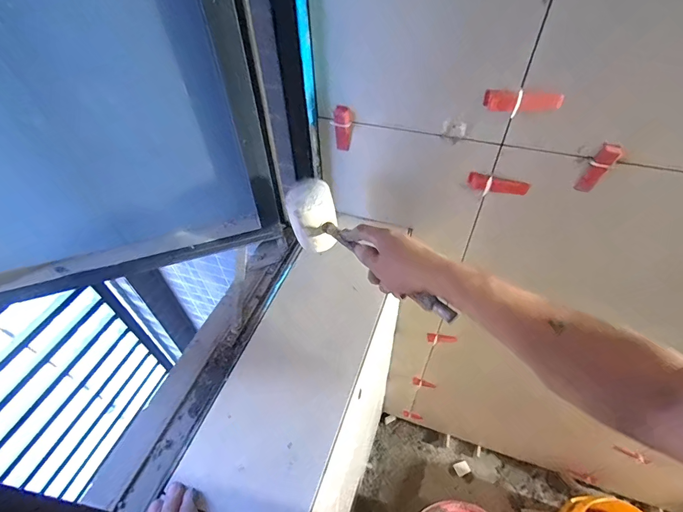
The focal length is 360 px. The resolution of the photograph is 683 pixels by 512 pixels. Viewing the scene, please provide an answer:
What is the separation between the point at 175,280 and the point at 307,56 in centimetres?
95.2

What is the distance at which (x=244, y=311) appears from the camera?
0.57 m

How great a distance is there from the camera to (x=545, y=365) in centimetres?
35.5

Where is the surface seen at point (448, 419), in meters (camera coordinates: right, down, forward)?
(0.416, 0.639, 1.390)

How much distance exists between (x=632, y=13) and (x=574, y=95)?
0.421ft

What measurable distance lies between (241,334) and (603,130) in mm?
597

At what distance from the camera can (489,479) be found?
1278 millimetres

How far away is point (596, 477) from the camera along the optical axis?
123.8 cm

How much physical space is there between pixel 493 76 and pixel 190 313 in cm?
127.6

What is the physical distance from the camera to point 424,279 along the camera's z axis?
39.3 centimetres

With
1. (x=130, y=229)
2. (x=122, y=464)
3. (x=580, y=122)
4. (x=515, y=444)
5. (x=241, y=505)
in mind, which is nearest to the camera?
(x=241, y=505)

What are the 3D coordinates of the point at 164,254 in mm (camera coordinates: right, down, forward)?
(-309, -3, 624)

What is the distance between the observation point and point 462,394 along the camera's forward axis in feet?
4.60

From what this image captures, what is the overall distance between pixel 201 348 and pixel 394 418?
1.09m

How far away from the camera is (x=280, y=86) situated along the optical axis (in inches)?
21.65

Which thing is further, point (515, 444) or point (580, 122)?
point (515, 444)

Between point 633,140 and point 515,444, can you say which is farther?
point 515,444

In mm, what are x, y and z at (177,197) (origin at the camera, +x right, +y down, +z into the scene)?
(-284, -101, 617)

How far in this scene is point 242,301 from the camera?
0.59m

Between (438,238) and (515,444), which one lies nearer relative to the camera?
(438,238)

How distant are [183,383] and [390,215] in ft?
1.44

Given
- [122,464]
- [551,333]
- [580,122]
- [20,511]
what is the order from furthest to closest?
[580,122], [122,464], [551,333], [20,511]

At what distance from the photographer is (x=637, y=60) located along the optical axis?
0.40 meters
